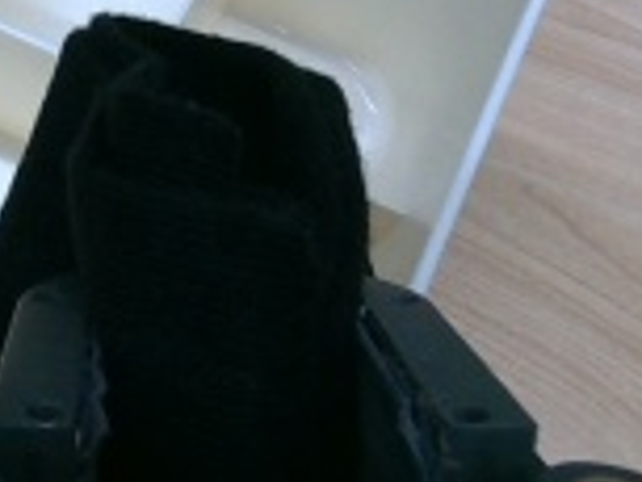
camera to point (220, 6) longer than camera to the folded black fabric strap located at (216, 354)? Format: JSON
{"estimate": true}
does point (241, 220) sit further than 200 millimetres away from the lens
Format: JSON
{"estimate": false}
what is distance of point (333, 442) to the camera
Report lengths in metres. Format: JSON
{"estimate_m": 0.089}
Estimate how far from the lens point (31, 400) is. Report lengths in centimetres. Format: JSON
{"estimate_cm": 7.3}
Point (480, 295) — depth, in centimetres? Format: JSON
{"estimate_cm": 23.3}
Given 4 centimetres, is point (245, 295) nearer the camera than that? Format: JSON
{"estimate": false}
